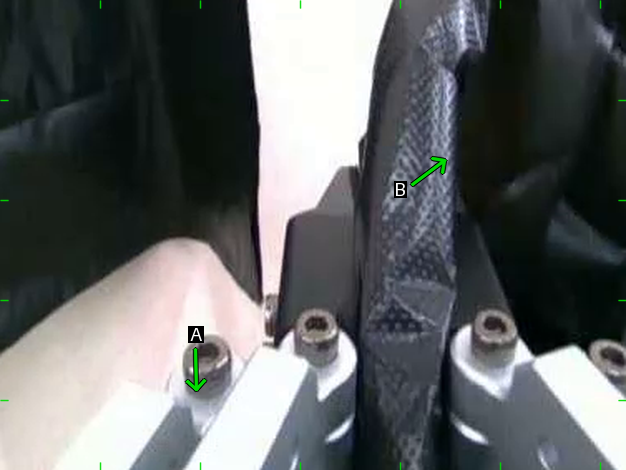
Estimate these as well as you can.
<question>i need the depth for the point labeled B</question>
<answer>Roughly 10.5 centimetres from the viewpoint.</answer>
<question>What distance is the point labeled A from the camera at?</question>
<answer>Approximately 9.0 centimetres.</answer>
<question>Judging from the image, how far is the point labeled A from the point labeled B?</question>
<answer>Around 5.6 centimetres.</answer>
